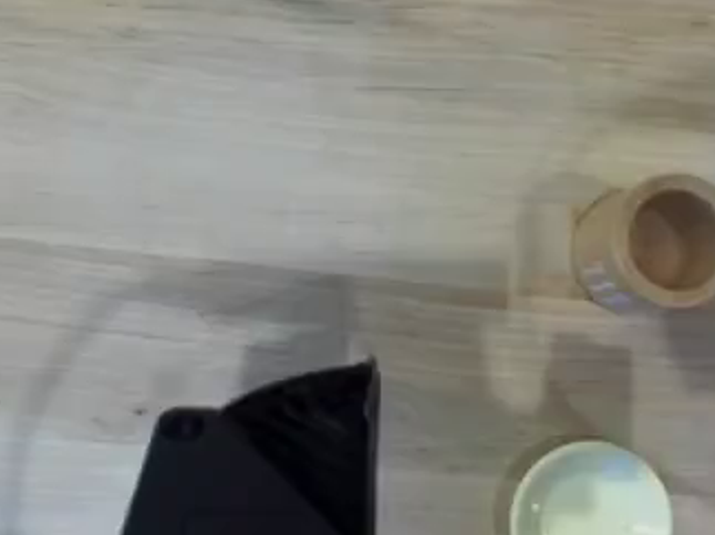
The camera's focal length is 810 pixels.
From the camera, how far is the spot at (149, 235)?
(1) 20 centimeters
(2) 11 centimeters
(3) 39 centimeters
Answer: (3) 39 centimeters
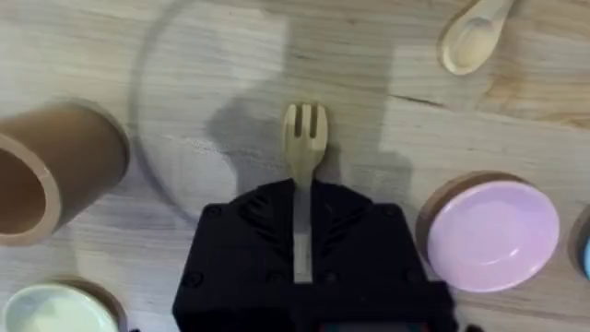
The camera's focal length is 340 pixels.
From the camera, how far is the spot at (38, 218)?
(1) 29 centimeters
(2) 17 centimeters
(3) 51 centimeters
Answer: (2) 17 centimeters
